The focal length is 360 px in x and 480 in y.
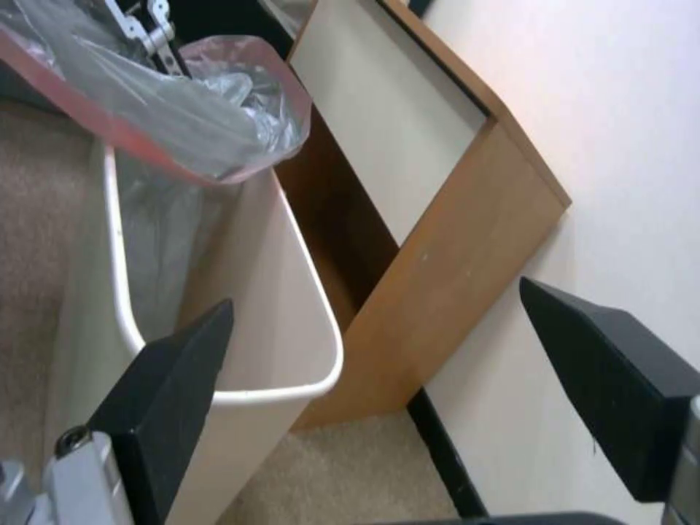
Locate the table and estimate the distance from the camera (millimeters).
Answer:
[452, 240], 455 millimeters

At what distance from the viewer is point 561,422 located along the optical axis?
0.578 metres

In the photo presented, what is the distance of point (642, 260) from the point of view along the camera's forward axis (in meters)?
0.527

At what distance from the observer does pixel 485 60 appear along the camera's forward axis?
2.385 ft

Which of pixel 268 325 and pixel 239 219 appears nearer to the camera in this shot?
pixel 268 325

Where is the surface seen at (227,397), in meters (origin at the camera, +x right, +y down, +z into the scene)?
(-0.058, 0.048, 0.171)

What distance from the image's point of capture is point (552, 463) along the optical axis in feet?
1.907

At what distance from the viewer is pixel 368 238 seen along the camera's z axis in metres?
0.848

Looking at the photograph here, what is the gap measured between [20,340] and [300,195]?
52.1 centimetres

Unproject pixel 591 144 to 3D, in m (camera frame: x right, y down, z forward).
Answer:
(0.410, -0.152, 0.586)

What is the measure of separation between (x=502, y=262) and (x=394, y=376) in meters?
0.233

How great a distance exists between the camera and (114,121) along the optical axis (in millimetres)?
231

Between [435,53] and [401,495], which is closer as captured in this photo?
[435,53]

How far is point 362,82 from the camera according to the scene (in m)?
0.497

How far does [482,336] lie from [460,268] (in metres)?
0.219

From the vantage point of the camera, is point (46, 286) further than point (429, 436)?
No

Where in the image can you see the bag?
(183, 109)

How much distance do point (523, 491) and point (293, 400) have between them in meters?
0.579

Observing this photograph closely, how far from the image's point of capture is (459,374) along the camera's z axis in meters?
0.706
